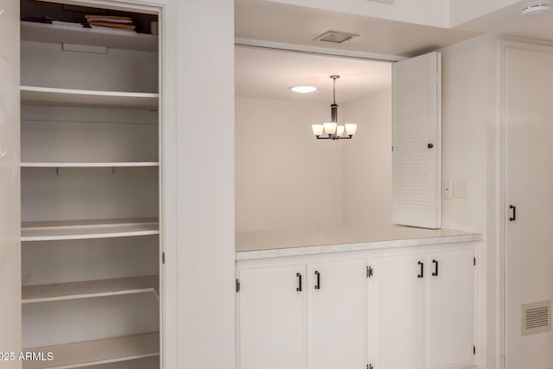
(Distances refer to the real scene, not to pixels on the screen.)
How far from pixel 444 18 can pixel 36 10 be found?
2.49 metres

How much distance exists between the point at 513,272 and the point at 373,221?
405cm

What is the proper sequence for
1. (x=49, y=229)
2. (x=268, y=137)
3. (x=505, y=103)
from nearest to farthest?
1. (x=49, y=229)
2. (x=505, y=103)
3. (x=268, y=137)

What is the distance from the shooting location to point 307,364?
99.8 inches

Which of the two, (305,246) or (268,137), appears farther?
(268,137)

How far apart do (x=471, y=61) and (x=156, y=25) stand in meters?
2.03

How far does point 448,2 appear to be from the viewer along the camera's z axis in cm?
280

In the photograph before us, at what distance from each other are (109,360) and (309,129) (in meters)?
5.87

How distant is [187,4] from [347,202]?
236 inches

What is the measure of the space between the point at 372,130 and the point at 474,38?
4059mm

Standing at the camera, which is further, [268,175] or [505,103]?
[268,175]

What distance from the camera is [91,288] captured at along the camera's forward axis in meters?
2.55

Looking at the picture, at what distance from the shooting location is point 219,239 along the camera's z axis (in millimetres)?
2275

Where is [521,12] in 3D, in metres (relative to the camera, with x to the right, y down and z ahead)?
(1.33, -0.93, 2.48)

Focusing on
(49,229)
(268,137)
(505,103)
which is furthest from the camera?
(268,137)

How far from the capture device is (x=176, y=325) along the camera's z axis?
2.20m

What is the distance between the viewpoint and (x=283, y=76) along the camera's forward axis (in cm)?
553

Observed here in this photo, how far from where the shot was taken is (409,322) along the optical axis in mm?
2817

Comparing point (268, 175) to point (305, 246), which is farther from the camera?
point (268, 175)

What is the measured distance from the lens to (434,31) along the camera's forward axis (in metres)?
2.86

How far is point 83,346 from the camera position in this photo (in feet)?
8.71

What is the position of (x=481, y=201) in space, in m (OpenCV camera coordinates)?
(1.33, 0.11, 2.95)

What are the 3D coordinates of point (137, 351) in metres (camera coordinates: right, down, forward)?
(-0.77, 0.93, 2.52)
